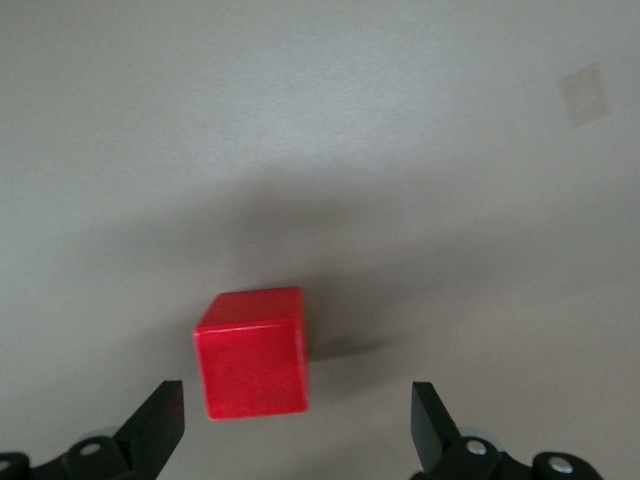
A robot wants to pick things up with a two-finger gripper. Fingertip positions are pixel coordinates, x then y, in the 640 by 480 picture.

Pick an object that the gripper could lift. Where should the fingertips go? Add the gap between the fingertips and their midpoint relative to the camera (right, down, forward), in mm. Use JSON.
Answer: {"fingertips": [[193, 350], [325, 336]], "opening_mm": 76, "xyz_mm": [-36, 57, 223]}

